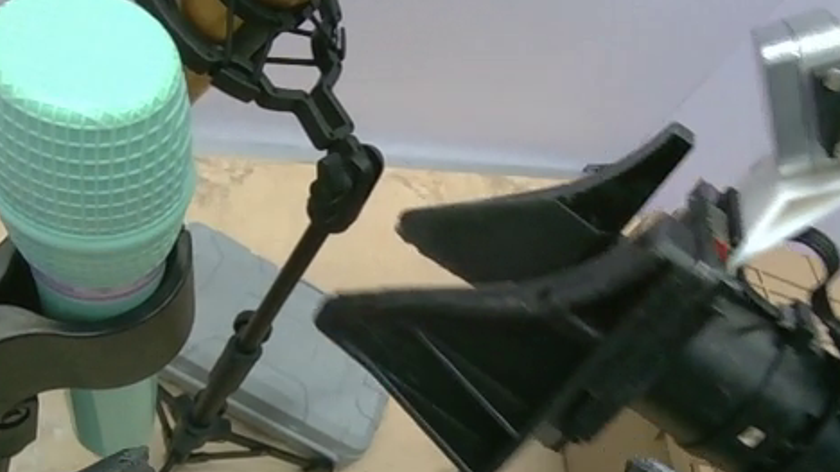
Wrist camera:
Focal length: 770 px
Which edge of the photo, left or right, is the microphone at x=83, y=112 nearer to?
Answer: Left
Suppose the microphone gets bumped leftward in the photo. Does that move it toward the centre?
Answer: No
